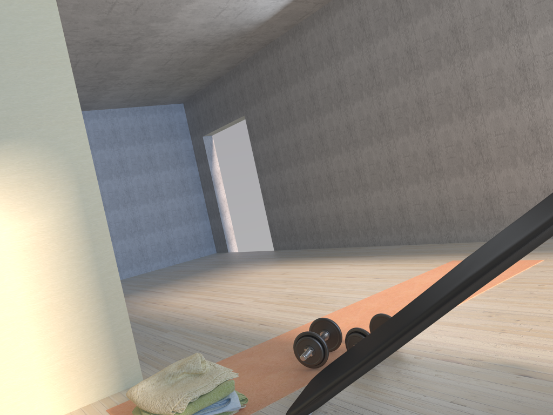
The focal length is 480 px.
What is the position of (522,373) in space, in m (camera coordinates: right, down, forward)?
(0.90, 0.61, 1.75)

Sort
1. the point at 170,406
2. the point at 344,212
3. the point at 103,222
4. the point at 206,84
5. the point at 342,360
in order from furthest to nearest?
the point at 206,84, the point at 344,212, the point at 103,222, the point at 170,406, the point at 342,360

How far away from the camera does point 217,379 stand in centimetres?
193

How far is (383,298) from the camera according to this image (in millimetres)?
3182

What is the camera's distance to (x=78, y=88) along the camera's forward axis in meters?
6.40

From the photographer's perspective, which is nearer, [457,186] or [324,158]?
[457,186]

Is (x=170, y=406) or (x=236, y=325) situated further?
(x=236, y=325)

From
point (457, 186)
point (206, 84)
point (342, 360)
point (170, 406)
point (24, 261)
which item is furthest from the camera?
point (206, 84)

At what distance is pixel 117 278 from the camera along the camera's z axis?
254cm

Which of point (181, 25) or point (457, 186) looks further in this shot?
point (181, 25)

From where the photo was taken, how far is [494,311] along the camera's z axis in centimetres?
247

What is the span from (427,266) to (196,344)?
6.34 ft

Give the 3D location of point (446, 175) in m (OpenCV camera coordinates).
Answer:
(1.61, -0.30, 4.51)

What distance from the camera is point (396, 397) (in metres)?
1.78

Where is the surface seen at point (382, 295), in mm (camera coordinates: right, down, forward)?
(719, 598, 3243)

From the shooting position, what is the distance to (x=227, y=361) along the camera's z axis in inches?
102

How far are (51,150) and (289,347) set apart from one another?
63.4 inches

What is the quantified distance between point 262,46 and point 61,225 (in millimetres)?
4611

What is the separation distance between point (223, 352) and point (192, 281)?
10.2 feet

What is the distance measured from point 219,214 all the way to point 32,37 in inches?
236

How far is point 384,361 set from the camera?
2132 mm

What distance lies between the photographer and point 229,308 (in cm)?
390

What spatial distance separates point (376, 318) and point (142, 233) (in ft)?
20.7
